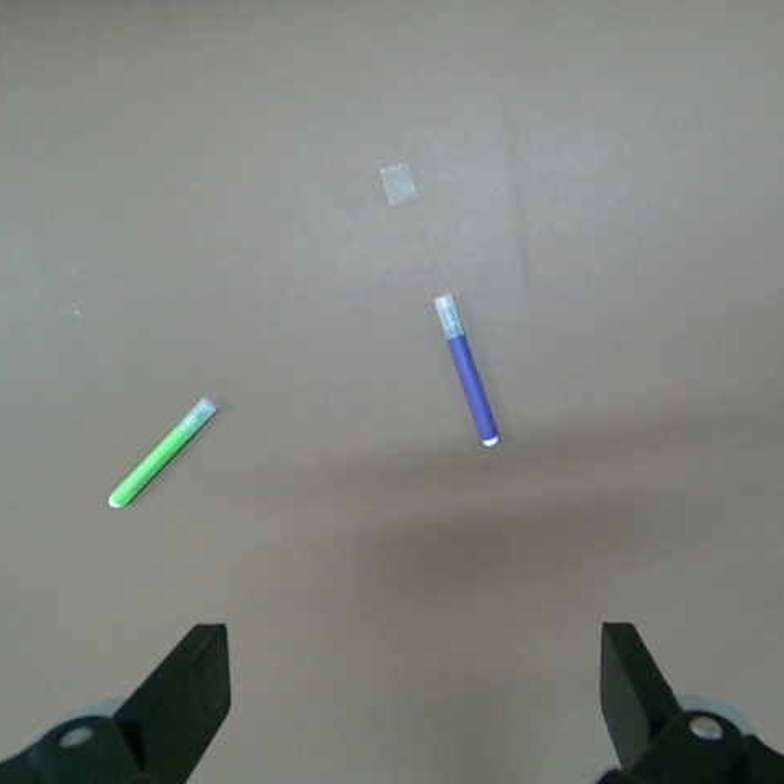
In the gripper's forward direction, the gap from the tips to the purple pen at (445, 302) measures 14.7 inches.
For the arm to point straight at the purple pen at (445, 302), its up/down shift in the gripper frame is 4.3 inches up.
